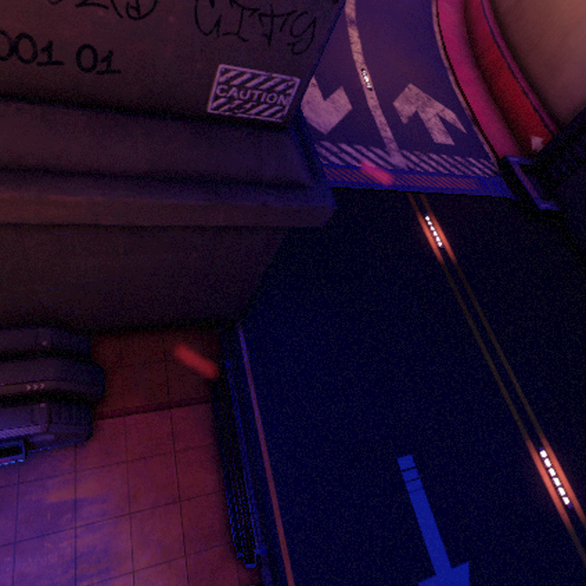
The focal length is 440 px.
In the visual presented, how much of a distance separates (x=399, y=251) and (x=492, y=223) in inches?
166

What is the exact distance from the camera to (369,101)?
14.9 metres

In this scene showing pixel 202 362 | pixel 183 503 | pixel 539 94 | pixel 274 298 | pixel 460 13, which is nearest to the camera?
pixel 183 503

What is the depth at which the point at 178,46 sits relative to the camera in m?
3.91

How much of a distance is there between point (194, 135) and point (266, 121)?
0.84 metres

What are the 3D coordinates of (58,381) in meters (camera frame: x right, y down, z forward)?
(-3.04, 1.12, 5.93)

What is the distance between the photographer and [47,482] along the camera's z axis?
6563 millimetres

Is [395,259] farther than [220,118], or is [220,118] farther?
[395,259]

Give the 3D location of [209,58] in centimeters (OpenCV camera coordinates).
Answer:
(-80, -227, 410)

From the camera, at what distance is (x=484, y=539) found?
28.4ft

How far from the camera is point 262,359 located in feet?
28.9

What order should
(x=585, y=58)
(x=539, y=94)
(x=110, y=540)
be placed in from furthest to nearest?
(x=539, y=94) → (x=585, y=58) → (x=110, y=540)

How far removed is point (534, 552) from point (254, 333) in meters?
6.78

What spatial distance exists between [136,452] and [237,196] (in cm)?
447

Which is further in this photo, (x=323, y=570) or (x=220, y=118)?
(x=323, y=570)

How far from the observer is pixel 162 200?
15.5ft

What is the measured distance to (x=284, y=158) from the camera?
5269 millimetres

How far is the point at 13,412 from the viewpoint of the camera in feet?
18.6

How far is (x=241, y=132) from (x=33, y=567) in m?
6.12

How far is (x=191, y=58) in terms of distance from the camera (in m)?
4.06

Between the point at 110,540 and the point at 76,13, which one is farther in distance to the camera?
the point at 110,540

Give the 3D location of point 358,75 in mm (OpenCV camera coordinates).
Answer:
(2391, -8024, 15550)

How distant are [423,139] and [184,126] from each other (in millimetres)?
12246
